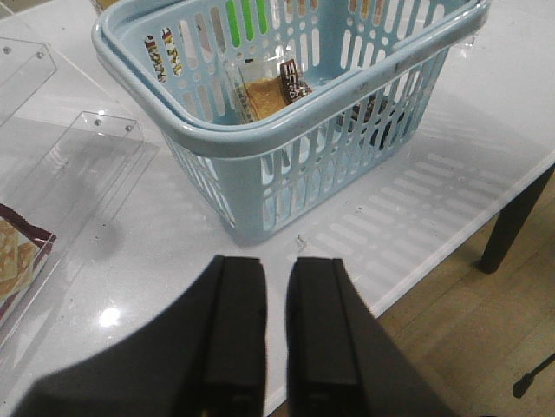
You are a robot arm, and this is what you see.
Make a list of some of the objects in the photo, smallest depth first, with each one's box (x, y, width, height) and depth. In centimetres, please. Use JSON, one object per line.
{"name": "light blue plastic basket", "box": [93, 0, 398, 241], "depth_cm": 31.3}
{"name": "brown snack package", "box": [0, 204, 56, 121], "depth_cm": 40.4}
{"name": "clear plastic container", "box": [0, 37, 154, 312], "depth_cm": 52.5}

